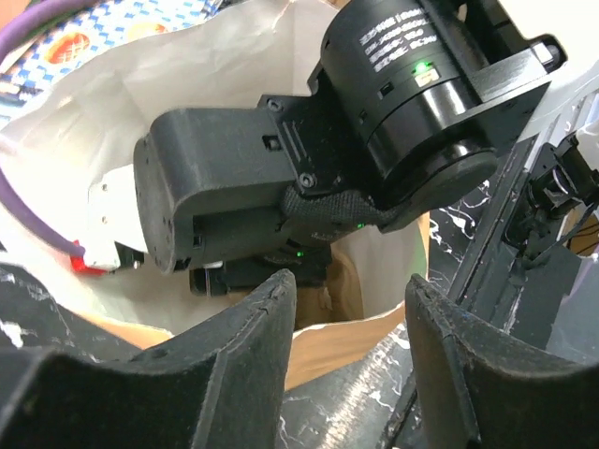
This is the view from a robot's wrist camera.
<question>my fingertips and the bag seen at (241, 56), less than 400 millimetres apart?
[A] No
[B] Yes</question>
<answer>B</answer>
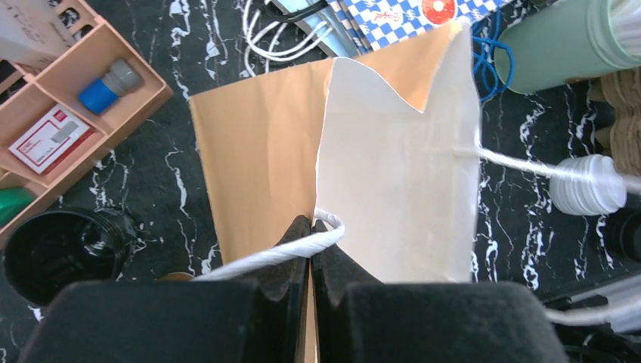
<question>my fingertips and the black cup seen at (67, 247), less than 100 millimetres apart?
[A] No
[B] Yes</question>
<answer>A</answer>
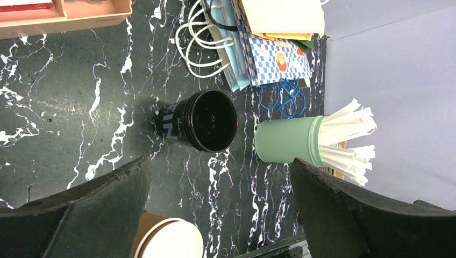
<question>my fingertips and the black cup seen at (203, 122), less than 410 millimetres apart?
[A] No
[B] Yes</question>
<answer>B</answer>
